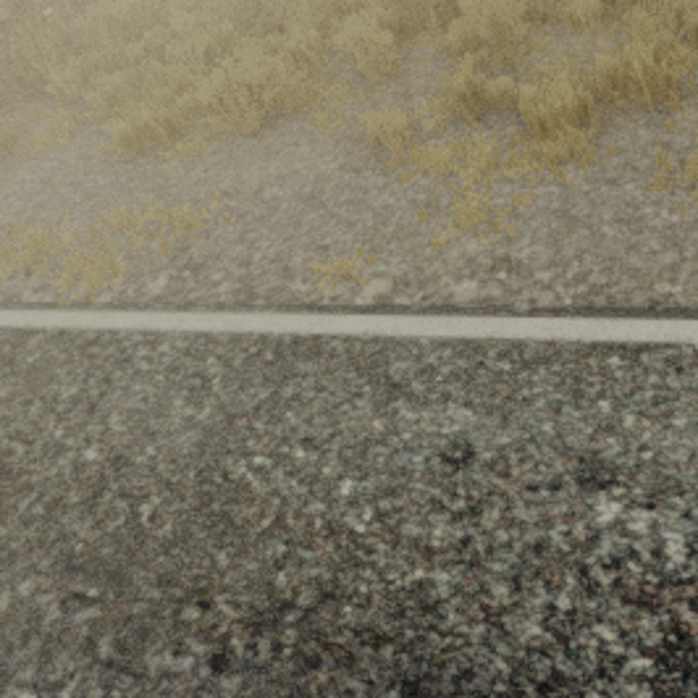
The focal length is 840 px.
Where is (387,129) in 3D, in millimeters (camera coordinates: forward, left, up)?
(6005, -285, 1629)

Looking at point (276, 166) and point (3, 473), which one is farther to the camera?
point (276, 166)

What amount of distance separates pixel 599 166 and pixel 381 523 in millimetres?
2858

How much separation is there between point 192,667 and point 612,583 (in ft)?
5.74

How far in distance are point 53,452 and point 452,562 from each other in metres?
2.48

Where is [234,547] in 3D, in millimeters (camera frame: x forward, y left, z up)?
(4230, 503, -854)

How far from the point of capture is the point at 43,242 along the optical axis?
7.00 meters

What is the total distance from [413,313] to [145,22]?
6.47m

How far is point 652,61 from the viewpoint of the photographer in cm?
543

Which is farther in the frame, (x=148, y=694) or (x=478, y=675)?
(x=148, y=694)

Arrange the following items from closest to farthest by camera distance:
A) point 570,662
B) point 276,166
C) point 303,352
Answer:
point 570,662 < point 303,352 < point 276,166

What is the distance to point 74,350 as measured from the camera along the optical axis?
5737mm

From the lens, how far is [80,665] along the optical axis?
4.10 metres

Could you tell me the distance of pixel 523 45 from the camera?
6.26 metres

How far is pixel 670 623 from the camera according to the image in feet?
10.9

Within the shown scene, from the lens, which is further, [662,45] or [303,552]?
[662,45]

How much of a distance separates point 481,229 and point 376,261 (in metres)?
0.72

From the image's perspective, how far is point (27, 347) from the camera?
19.5 feet

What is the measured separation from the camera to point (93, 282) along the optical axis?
6.34 meters

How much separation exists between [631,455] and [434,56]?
4630mm

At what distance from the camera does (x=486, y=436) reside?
13.6ft

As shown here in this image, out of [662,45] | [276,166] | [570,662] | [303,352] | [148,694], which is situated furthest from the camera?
[276,166]

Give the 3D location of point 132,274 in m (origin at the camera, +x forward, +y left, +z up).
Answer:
(6.36, 1.57, 0.60)
